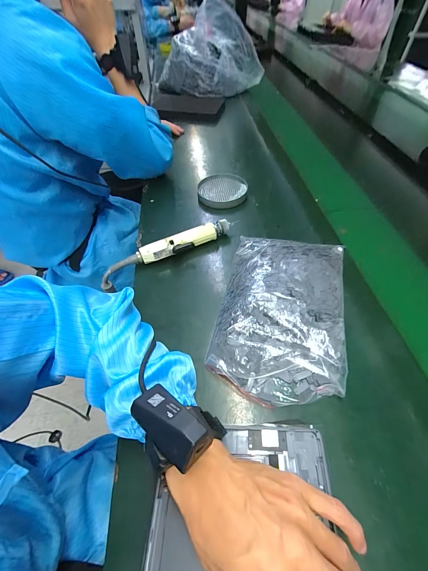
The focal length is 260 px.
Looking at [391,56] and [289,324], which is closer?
[289,324]

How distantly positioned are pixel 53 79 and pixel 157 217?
26.2 cm

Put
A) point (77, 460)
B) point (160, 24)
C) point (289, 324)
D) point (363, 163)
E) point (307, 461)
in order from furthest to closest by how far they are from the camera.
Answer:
1. point (160, 24)
2. point (363, 163)
3. point (77, 460)
4. point (289, 324)
5. point (307, 461)

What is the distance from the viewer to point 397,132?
1.403 m

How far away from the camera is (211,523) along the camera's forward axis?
19.3 centimetres

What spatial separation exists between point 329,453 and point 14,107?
642 mm

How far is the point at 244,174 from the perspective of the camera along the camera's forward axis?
651mm

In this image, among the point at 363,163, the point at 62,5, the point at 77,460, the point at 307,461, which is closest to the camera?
the point at 307,461

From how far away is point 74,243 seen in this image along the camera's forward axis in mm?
647

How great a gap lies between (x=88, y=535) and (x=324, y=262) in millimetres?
523

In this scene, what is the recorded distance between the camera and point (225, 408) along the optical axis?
31.7 centimetres

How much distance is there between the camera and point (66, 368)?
0.267 meters

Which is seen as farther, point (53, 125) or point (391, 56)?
point (391, 56)

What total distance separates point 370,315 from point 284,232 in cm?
23.8

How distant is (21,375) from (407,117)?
1877 millimetres

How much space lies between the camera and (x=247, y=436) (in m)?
0.276

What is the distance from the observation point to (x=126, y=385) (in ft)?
0.823

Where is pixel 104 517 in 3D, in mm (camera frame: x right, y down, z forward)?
(-159, 340, 383)

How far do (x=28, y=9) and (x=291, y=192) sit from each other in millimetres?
520

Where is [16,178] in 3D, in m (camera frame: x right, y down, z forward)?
(-0.357, -0.194, 0.479)

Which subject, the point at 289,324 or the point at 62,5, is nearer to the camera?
the point at 289,324

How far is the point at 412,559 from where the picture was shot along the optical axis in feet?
0.740

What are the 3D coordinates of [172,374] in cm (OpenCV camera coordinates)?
(-4.3, 9.4, 27.3)
